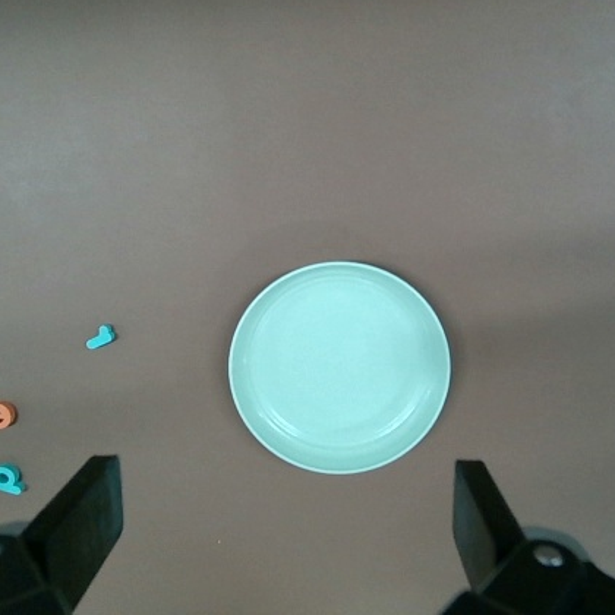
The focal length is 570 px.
Determine whether the pale mint-green plate near column 337, row 355 is narrower than 3 inches. Answer yes or no.
=> No
Depth to the pale mint-green plate near column 337, row 355, please. Answer in inches. No need to be exact. Just the number.
=> 21
